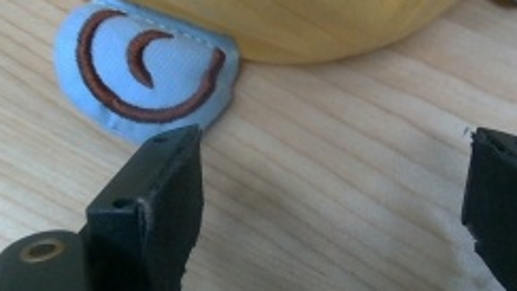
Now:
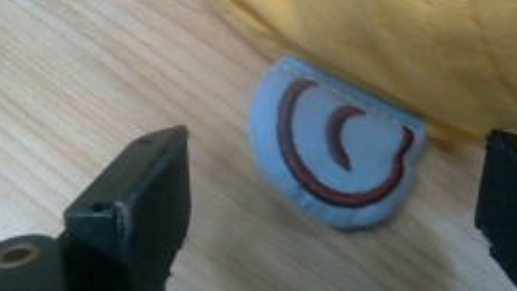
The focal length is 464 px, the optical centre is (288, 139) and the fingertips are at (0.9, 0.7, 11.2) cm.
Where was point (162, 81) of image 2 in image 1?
out of view
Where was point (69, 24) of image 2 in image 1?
out of view
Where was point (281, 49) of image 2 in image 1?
out of view
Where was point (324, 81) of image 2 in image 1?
[136, 13]
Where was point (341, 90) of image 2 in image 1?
[153, 20]
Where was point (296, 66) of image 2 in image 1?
[109, 2]
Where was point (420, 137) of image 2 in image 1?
[233, 57]
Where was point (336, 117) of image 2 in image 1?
[138, 40]
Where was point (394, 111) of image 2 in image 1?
[206, 35]
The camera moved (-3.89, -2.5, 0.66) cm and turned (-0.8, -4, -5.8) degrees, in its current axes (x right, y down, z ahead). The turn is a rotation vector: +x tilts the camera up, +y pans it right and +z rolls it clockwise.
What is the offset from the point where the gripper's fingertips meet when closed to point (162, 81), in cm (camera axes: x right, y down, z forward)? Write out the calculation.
Match in image 1: out of view, so can't triangulate
Depth by eye ≈ 14.1 cm
Right of the camera = (x - centre x) * depth / focal length = (162 - 288) * 14.1 / 464 = -3.8 cm
Down from the camera = (y - centre y) * depth / focal length = (81 - 139) * 14.1 / 464 = -1.8 cm
From the fingertips = (right, down, depth) - fingertips = (-3.8, -1.8, 14.1) - (0.9, 0.7, 11.2) = (-4.7, -2.5, 2.9) cm
Between the fingers? no
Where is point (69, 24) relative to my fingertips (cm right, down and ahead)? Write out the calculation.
Match in image 1: out of view, so can't triangulate
Depth by eye ≈ 14.9 cm
Right of the camera = (x - centre x) * depth / focal length = (69 - 288) * 14.9 / 464 = -7.0 cm
Down from the camera = (y - centre y) * depth / focal length = (24 - 139) * 14.9 / 464 = -3.7 cm
From the fingertips = (right, down, depth) - fingertips = (-7.0, -3.7, 14.9) - (0.9, 0.7, 11.2) = (-7.9, -4.4, 3.7) cm
Between the fingers? no
